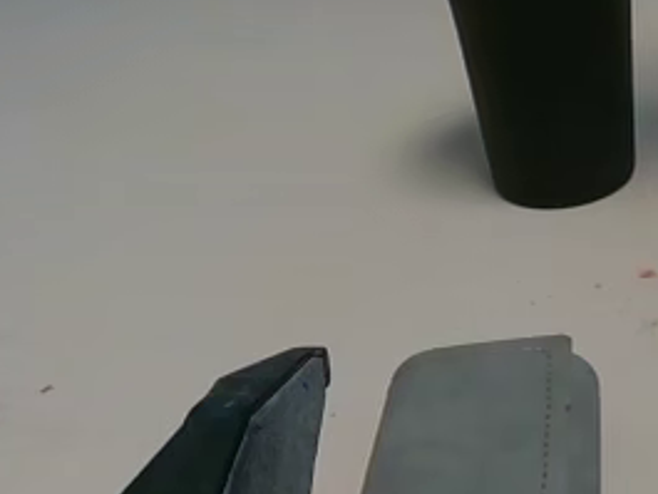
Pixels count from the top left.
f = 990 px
Input: Need depth of the surface at (137, 351) from the camera. (in inches)
Output: 14.3
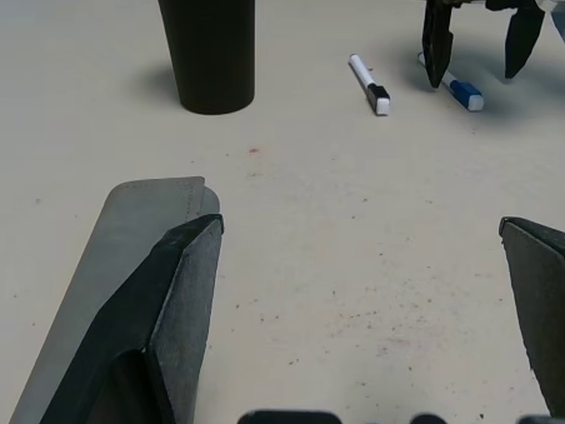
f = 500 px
Input: Need depth of the surface at (200, 41) from the camera. (in inches)
Output: 13.1
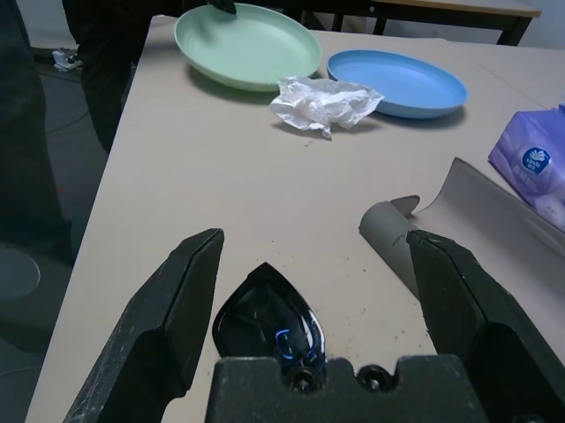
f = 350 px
Input: Need depth of the surface at (132, 204) from the camera. (in inches)
Output: 10.0
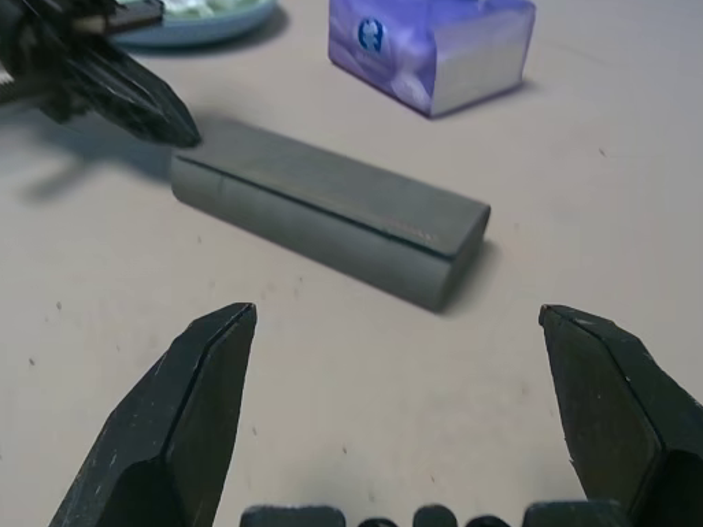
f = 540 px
Input: Need depth of the surface at (263, 207) from the camera. (in inches)
Output: 10.0
